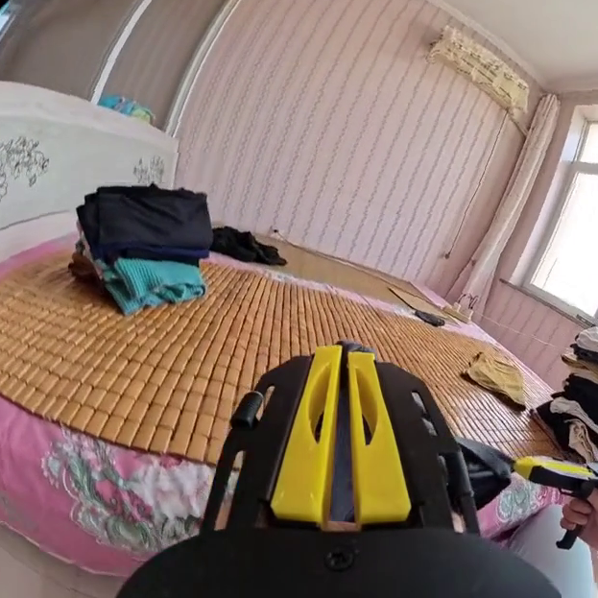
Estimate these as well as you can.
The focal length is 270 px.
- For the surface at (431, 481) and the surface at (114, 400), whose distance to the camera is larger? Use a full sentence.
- Between the surface at (431, 481) and the surface at (114, 400), the more distant from the lens is the surface at (114, 400).
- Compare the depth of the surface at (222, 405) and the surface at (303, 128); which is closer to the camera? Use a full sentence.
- When the surface at (222, 405) and the surface at (303, 128) are compared by distance to the camera, the closer is the surface at (222, 405).
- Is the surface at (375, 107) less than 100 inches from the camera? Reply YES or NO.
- YES.
